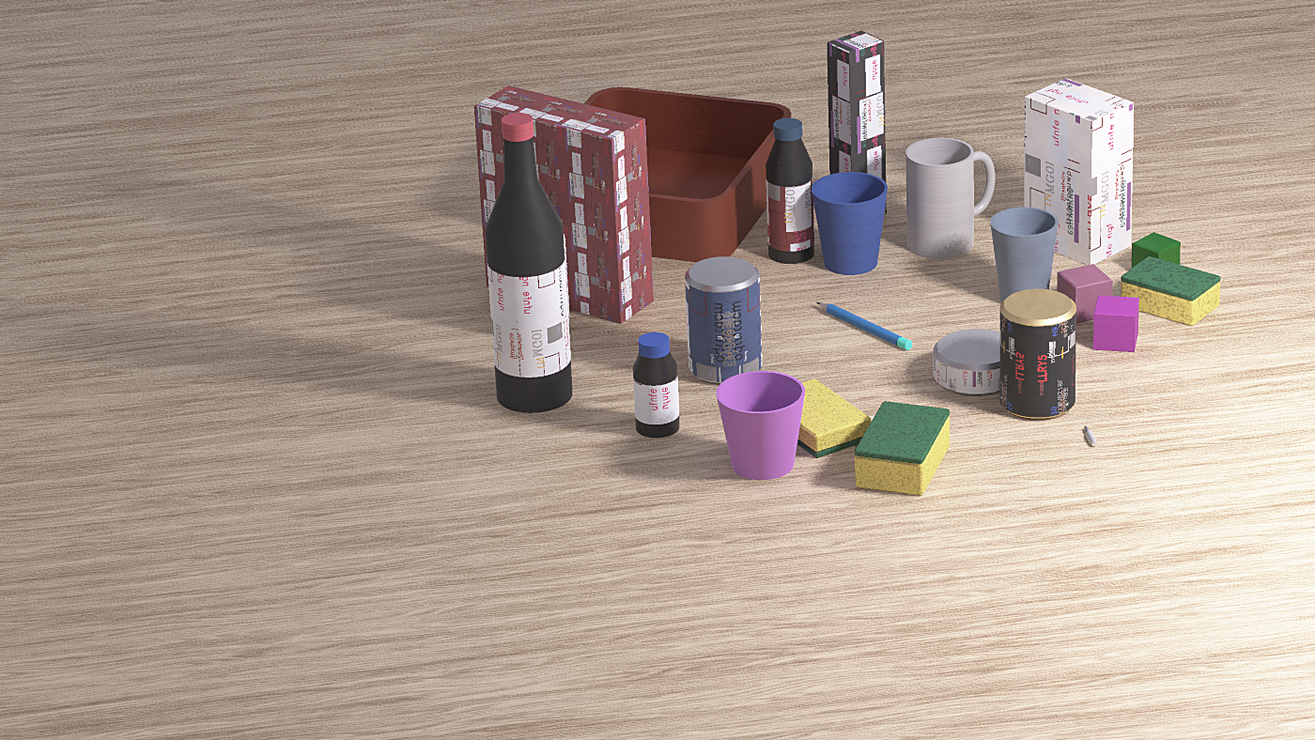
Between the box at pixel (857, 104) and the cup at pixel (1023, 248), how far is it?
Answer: 28 centimetres.
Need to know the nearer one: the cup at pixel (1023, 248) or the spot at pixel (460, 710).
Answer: The spot at pixel (460, 710).
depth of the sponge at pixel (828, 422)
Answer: 364 centimetres.
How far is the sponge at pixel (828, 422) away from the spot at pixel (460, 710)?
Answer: 56 centimetres.
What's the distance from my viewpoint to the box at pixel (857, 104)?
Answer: 401 centimetres.
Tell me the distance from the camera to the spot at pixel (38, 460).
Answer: 369 centimetres.
